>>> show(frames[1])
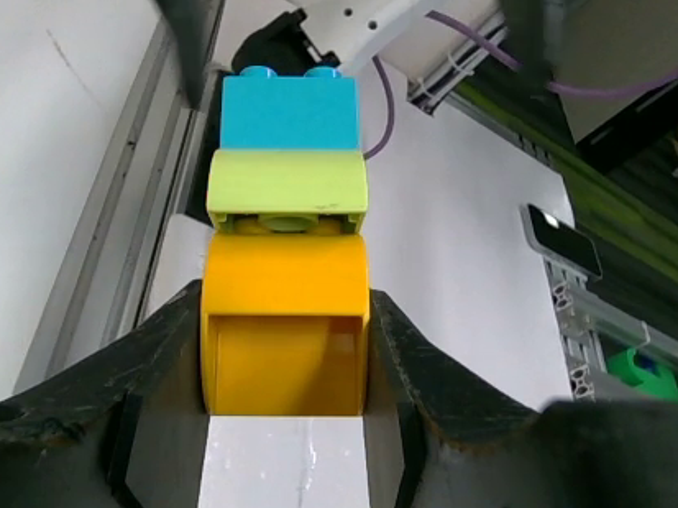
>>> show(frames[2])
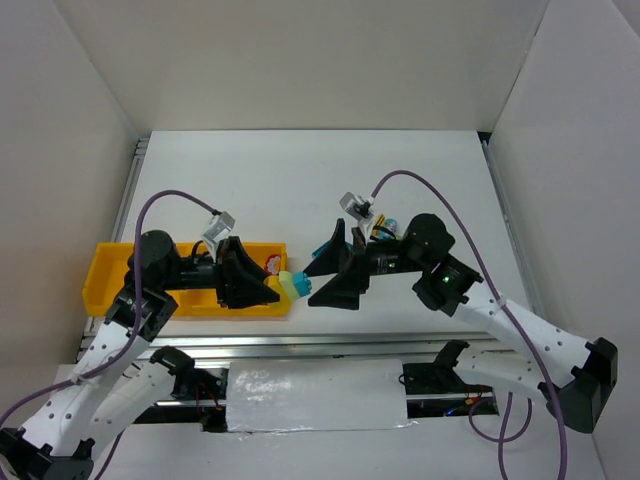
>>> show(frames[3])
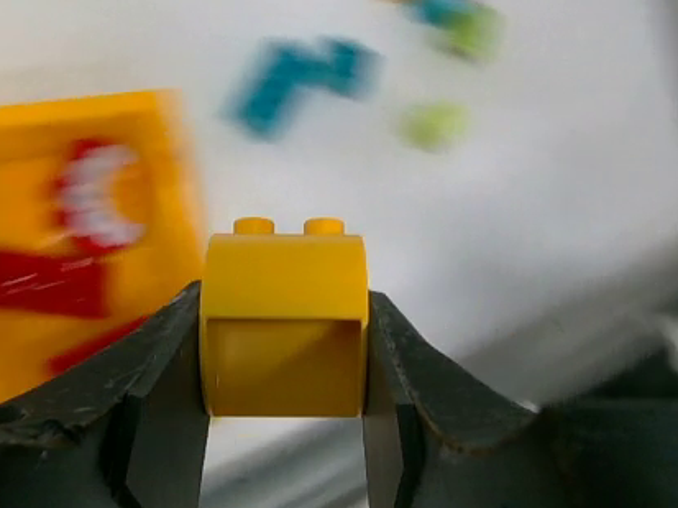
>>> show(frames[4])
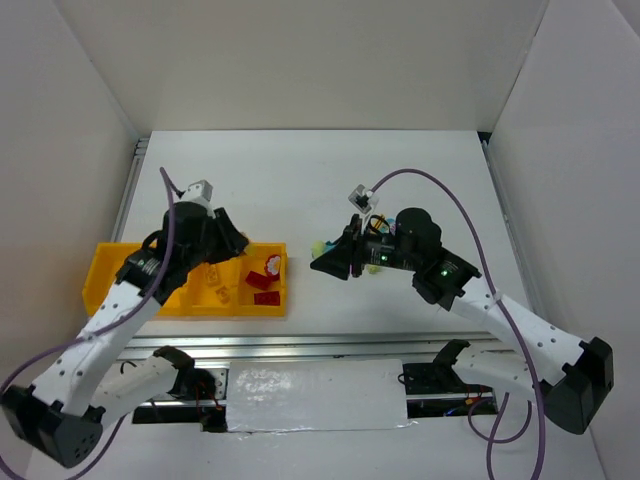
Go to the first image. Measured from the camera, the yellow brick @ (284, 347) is 13 cm away.
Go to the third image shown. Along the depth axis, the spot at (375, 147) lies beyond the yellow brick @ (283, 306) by 36 cm.
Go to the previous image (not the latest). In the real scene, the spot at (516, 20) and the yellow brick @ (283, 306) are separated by 55 cm, point to point.
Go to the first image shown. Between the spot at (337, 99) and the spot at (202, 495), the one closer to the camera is the spot at (337, 99).
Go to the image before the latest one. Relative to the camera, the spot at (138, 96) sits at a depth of 30 cm.
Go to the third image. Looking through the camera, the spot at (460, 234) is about 52 cm away.
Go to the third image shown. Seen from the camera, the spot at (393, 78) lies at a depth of 50 cm.
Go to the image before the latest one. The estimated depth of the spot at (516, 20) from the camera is 59 cm.
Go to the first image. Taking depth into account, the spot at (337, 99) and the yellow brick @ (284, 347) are 6 cm apart.
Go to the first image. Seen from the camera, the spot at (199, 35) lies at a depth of 16 cm.
